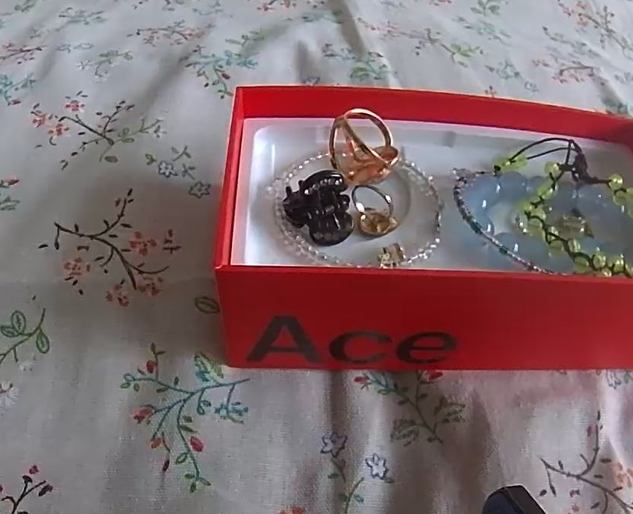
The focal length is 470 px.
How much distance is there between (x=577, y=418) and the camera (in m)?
0.19

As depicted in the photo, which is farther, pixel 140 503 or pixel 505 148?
pixel 505 148

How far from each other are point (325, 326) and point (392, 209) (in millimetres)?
47

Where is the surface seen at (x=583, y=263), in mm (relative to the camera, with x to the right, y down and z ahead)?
(90, 0, 175)

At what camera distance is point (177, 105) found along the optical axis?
0.899ft

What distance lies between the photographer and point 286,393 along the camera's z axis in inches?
7.62

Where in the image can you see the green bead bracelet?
(586, 259)

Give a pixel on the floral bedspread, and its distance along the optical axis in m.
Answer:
(60, 60), 0.308 m

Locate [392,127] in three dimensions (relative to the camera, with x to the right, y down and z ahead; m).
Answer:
(0.031, -0.052, 0.219)

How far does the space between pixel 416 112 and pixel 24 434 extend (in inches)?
7.50

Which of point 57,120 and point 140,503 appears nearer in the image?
point 140,503

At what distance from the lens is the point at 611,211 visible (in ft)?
0.63

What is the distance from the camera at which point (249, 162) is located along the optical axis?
0.668ft

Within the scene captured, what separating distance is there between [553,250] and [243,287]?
104mm

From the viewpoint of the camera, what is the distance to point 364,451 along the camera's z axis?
0.598 ft

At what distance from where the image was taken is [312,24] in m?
0.36

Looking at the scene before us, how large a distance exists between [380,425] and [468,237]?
2.83 inches

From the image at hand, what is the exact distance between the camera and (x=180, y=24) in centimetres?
36.3

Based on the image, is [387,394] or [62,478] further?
[387,394]
